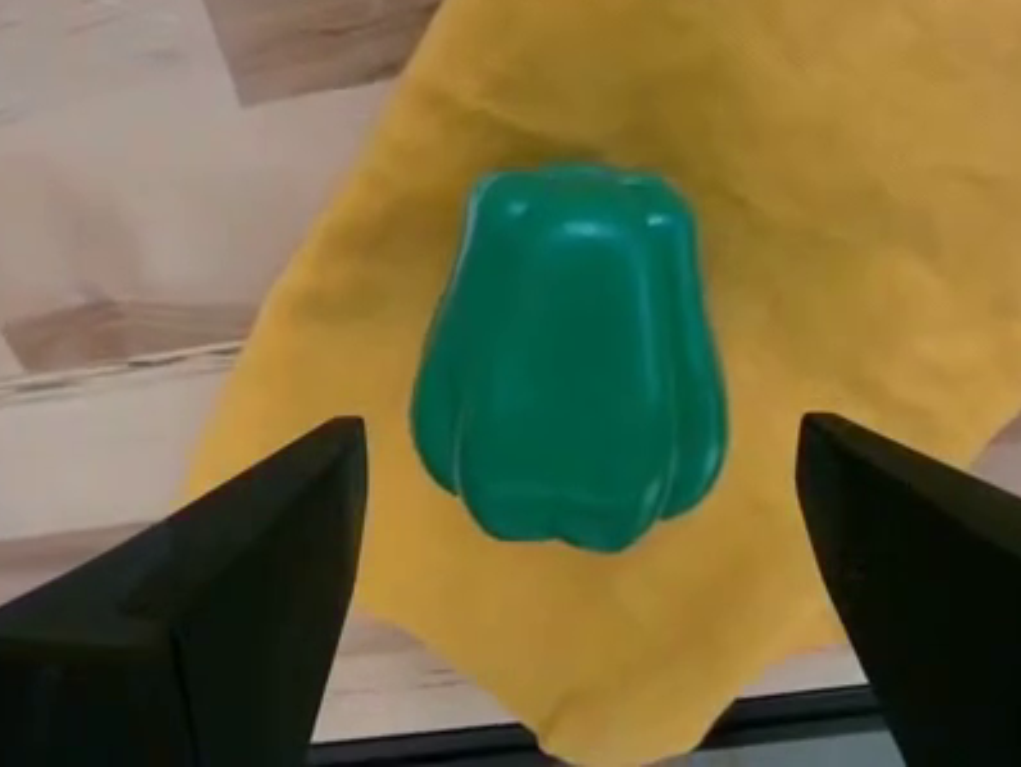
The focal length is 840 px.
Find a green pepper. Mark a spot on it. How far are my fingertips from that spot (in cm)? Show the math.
Where the fingertips would meet: at (592, 452), depth ~ 10.9 cm
Green pepper: at (570, 388), depth ~ 11.1 cm
Ahead = object depth - fingertip depth = 11.1 - 10.9 = 0.2 cm
Right of the fingertips ~ -0.3 cm
Down from the fingertips ~ -0.8 cm
Total distance = sqrt(ahead**2 + right**2 + down**2) = sqrt(0.2**2 + (-0.3)**2 + (-0.8)**2) = 0.9 cm
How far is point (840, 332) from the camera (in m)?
0.143
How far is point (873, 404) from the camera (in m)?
0.150
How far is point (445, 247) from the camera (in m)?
0.140
